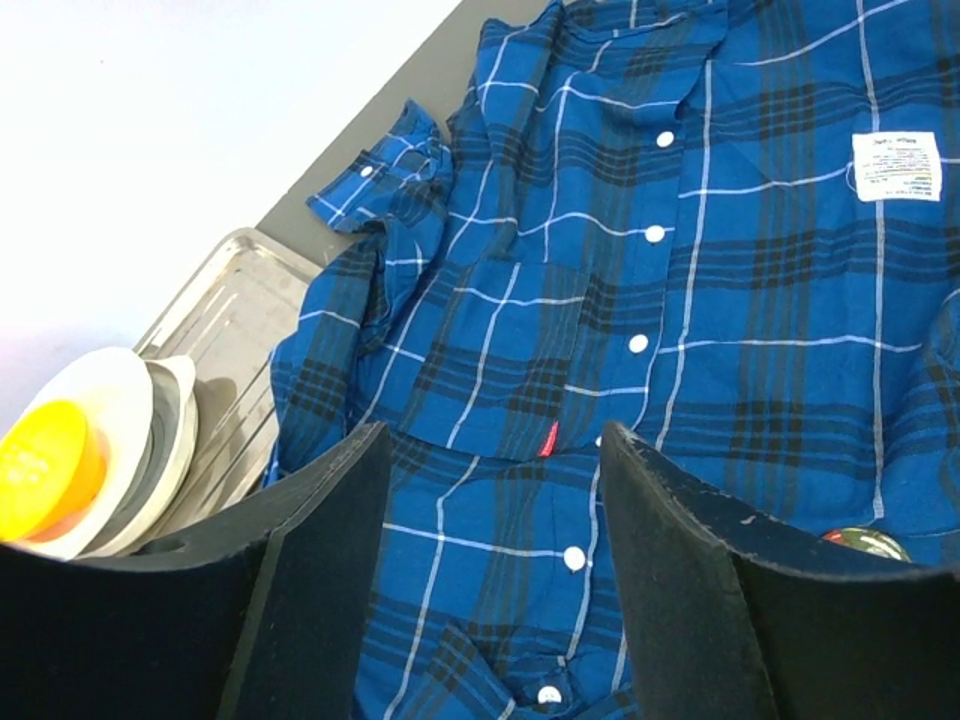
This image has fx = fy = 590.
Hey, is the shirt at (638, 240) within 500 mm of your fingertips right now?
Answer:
Yes.
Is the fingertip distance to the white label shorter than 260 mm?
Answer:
No.
